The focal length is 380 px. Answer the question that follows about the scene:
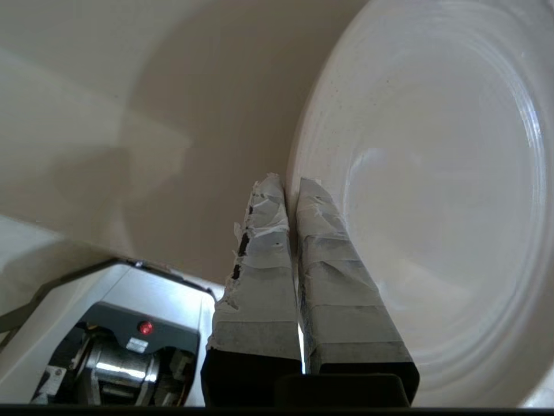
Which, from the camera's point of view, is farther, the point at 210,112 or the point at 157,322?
the point at 157,322

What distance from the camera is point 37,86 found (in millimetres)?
144

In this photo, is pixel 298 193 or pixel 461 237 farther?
pixel 461 237

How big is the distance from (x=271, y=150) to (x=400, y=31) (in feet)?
0.254

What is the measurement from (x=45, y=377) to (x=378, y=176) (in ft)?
2.904

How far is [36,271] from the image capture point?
0.931 m

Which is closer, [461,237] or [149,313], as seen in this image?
[461,237]

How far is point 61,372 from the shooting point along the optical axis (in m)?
0.786

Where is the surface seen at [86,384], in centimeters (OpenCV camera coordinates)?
(-42.1, 39.0, 79.9)

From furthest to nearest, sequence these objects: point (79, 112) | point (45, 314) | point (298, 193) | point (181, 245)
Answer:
1. point (45, 314)
2. point (181, 245)
3. point (79, 112)
4. point (298, 193)

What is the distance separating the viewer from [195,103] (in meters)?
0.174

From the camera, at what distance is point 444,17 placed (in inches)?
6.66

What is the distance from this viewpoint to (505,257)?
20.5cm

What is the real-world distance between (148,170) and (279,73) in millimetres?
82

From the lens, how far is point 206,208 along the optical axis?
18.1 cm

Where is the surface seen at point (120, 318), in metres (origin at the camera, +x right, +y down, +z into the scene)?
(-0.342, 0.241, 0.796)

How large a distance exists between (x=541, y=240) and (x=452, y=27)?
0.122 meters

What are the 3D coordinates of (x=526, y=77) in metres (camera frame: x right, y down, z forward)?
(0.124, -0.065, 0.192)

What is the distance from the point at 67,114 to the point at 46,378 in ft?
2.764

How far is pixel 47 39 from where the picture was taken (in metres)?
0.144

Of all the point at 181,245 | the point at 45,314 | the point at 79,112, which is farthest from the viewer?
the point at 45,314

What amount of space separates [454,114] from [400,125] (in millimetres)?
32

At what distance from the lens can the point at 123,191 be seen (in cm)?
16.3
